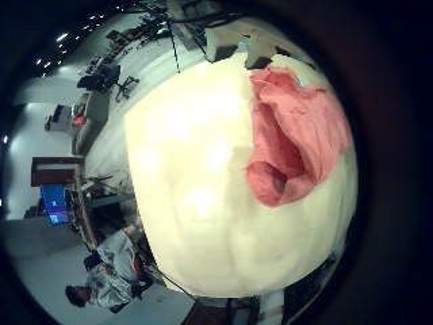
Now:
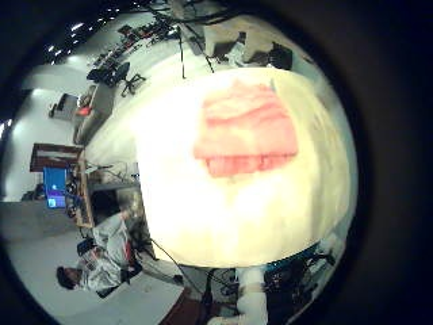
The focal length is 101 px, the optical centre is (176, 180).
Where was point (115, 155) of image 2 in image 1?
[115, 163]
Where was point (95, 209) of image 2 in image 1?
[99, 222]
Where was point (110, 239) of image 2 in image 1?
[116, 256]
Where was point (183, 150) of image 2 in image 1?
[194, 168]
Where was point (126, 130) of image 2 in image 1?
[124, 137]
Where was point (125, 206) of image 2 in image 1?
[129, 217]
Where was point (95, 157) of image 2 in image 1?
[95, 168]
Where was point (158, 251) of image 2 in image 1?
[170, 284]
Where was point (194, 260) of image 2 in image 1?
[212, 294]
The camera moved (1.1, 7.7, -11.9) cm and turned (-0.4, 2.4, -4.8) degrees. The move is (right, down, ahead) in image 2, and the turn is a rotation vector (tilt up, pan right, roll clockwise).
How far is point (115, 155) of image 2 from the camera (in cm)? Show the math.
Match in image 1: (115, 163)
Lens distortion: too large to triangulate
Depth by eye ≈ 175.5 cm
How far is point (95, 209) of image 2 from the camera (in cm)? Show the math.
Match in image 1: (99, 222)
Lens distortion: too large to triangulate
Depth by eye ≈ 141.1 cm
